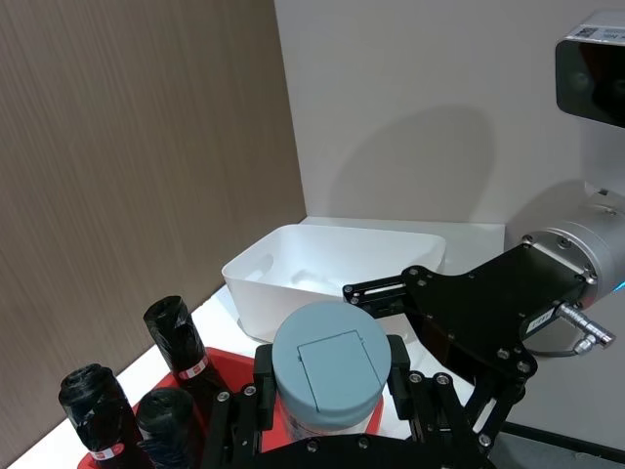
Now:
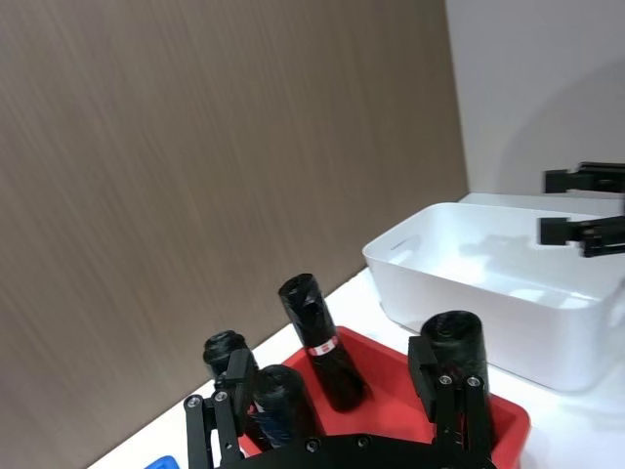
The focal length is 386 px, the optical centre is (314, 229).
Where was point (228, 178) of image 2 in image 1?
[67, 199]
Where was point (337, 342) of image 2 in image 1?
[207, 362]
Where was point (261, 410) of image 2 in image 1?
[148, 437]
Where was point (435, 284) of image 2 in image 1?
[293, 296]
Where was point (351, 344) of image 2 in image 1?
[220, 363]
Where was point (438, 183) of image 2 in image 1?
[281, 206]
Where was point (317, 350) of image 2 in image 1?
[189, 372]
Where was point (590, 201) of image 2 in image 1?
[399, 221]
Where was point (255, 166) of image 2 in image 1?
[100, 187]
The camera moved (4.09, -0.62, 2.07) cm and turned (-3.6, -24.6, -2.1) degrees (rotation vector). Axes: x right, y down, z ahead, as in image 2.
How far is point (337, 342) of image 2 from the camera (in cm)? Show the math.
Match in image 1: (207, 362)
Lens distortion: small
Without the rotation = (207, 362) rotated by (3.6, 24.6, 2.1) degrees = (372, 331)
Disparity in x = 372 − 337 = 35 px
Pixels from centre = 372 − 314 = 58 px
Depth = (focal length × move right − pixels from centre × move ahead) / disparity = (386 × 4.09 − 58 × 2.07) / 35 = (1578.74 − 120.06) / 35 = 1458.68 / 35 = 41.7 cm
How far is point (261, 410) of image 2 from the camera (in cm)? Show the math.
Match in image 1: (148, 437)
Lens distortion: small
Without the rotation = (148, 437) rotated by (3.6, 24.6, 2.1) degrees = (319, 388)
Disparity in x = 319 − 261 = 58 px
Pixels from centre = 319 − 314 = 5 px
Depth = (focal length × move right − pixels from centre × move ahead) / disparity = (386 × 4.09 − 5 × 2.07) / 58 = (1578.74 − 10.35) / 58 = 1568.39 / 58 = 27.0 cm
